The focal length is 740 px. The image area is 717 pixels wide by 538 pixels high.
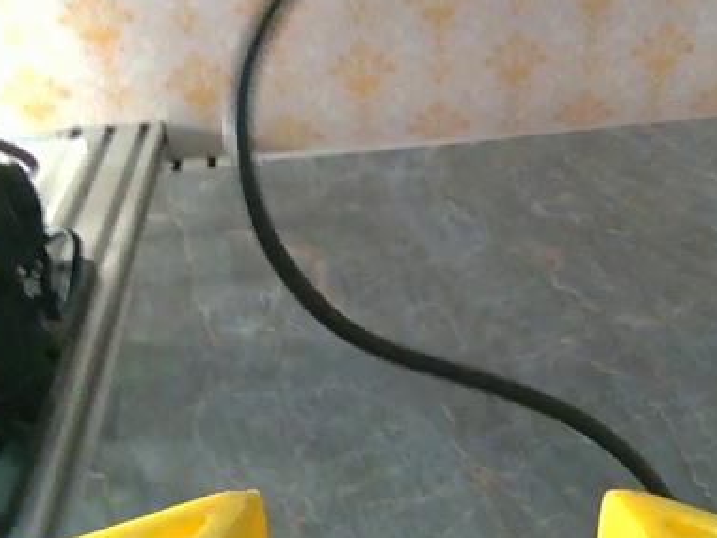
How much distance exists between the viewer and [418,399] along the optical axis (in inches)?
15.19

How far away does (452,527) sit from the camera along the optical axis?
1.066 ft

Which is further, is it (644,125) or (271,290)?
(644,125)

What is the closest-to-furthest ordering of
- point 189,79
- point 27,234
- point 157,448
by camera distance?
point 27,234 → point 157,448 → point 189,79

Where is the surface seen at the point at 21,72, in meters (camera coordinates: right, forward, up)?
(-0.282, 0.642, 0.166)

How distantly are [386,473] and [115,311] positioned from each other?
0.210m

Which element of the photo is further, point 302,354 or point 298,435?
point 302,354

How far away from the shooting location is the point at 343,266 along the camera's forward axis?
484 millimetres

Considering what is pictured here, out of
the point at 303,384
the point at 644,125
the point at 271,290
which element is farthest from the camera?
the point at 644,125

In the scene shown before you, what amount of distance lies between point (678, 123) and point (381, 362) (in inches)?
14.69

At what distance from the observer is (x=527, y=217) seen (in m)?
0.512

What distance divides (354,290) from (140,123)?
321 millimetres

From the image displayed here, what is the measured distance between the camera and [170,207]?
56.0 cm

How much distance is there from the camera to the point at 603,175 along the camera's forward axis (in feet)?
1.801

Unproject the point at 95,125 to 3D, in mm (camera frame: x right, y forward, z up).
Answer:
(-232, 675, 128)

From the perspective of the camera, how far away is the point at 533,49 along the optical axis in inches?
25.76

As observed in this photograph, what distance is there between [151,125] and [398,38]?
0.232 meters

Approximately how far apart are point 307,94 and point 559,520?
45.9cm

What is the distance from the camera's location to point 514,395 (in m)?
0.380

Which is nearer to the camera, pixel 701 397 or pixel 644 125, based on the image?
pixel 701 397

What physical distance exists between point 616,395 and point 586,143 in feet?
0.922

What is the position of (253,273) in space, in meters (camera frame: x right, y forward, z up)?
(-0.067, 0.486, -0.003)

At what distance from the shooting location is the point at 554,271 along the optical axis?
46.0 centimetres
